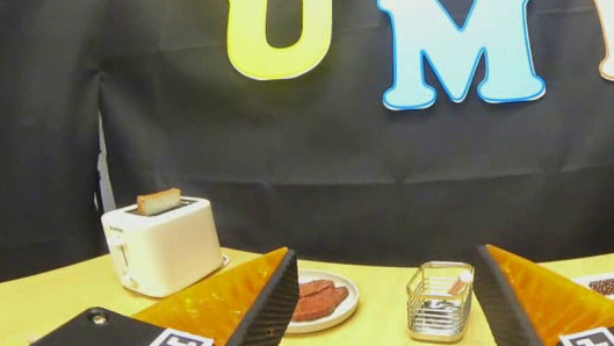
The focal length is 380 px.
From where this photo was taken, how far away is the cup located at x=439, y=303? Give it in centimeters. 41.7 centimeters.
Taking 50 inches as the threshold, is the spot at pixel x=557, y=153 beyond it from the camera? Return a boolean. False
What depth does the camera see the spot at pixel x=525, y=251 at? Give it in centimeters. About 67.6 centimeters from the camera.
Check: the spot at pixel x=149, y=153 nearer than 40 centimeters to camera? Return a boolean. False
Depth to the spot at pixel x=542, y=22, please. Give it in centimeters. Roughly 59.7 centimeters.
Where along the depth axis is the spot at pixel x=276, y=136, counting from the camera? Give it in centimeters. Close to 86.3 centimeters.
